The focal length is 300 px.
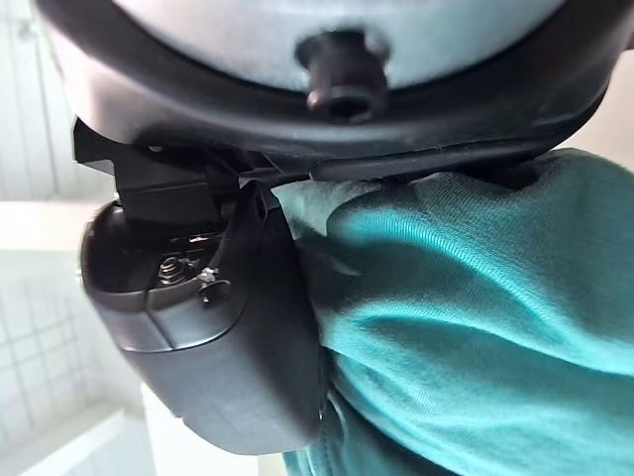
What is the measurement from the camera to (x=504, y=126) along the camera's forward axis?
0.053m

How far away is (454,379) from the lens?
73 mm

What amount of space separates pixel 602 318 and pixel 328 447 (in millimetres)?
84

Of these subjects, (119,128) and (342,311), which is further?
(342,311)

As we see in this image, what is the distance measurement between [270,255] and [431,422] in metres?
0.063

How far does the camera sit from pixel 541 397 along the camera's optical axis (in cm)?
7.0

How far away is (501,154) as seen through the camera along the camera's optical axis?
60 mm

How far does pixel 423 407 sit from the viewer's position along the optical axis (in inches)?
3.08

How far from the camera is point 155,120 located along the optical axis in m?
0.051

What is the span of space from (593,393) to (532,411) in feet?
0.046

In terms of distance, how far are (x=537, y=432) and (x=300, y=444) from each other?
6.0 centimetres

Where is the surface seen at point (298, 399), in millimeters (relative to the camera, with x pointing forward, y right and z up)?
(74, -6, -39)

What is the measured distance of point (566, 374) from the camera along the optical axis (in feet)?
0.225

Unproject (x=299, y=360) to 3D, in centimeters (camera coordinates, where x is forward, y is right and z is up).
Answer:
(7.5, -0.6, -3.0)

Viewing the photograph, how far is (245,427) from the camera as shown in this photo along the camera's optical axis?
0.071 meters

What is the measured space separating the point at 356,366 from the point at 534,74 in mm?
78

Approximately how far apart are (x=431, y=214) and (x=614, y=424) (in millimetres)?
66

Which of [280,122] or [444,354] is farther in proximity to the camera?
[444,354]

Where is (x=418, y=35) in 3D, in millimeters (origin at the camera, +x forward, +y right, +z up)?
(41, 13, 29)

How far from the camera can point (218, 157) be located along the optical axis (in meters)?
0.063
